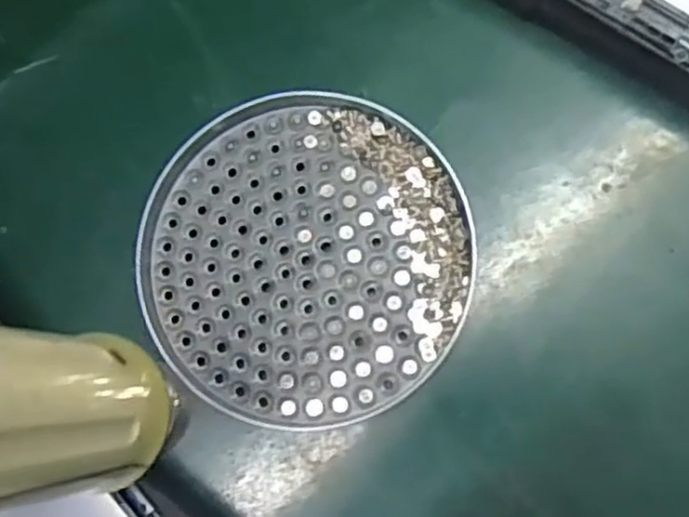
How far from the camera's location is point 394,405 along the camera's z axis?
0.825 ft

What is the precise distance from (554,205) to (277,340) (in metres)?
0.110

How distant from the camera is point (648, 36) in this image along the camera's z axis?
247 millimetres

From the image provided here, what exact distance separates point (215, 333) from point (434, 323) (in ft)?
0.251

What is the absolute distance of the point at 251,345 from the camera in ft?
0.847

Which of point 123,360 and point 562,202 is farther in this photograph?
point 562,202

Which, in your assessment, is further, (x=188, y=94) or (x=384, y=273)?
(x=188, y=94)

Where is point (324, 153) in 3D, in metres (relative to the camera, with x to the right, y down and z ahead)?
(-0.007, -0.037, 0.265)

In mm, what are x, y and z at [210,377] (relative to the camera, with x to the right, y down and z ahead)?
(-47, 42, 255)

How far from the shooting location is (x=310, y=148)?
10.47 inches

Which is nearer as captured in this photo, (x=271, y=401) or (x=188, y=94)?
(x=271, y=401)

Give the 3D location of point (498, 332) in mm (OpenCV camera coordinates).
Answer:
(53, 26, 260)

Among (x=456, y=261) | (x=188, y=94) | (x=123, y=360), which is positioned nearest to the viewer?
(x=123, y=360)

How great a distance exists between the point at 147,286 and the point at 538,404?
0.142 meters

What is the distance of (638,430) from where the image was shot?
0.258 m

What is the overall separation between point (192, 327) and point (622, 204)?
0.157 m

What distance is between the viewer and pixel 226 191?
0.873 ft

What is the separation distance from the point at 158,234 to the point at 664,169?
179mm

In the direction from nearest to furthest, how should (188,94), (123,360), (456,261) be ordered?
(123,360), (456,261), (188,94)

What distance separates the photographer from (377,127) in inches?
10.24

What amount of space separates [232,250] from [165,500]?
0.287 ft

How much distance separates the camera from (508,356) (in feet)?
0.856

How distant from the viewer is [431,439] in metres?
0.254
